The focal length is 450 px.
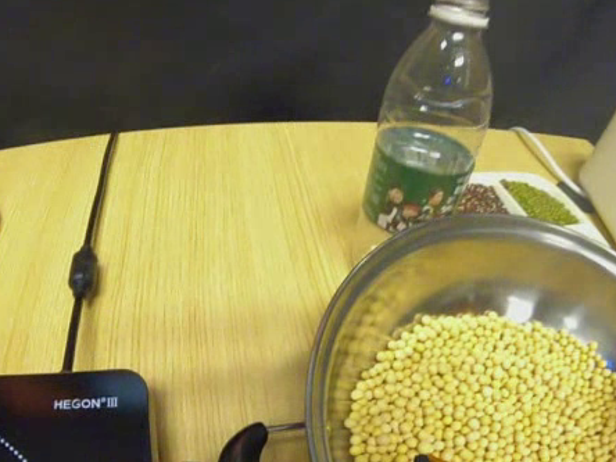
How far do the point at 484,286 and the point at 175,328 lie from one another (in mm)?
207

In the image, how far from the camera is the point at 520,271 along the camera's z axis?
0.875 ft

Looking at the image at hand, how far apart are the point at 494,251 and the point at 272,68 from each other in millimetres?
321

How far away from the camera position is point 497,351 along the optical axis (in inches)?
9.95

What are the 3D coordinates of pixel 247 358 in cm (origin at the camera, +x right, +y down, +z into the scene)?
(-3.8, 9.0, 26.2)

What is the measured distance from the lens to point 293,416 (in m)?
0.235

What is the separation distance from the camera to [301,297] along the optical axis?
1.003 ft

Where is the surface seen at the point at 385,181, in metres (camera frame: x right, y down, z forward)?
(0.048, -0.036, 0.269)

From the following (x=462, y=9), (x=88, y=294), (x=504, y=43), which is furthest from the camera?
(x=504, y=43)

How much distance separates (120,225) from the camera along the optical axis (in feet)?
1.124

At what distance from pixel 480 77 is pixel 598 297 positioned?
18.1 cm

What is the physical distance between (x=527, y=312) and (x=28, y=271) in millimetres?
373

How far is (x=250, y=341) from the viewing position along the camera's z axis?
0.272m

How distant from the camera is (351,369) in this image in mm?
226

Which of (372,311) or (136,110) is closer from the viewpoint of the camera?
(372,311)

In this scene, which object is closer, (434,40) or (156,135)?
(434,40)

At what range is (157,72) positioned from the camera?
416mm

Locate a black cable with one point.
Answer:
(88, 253)
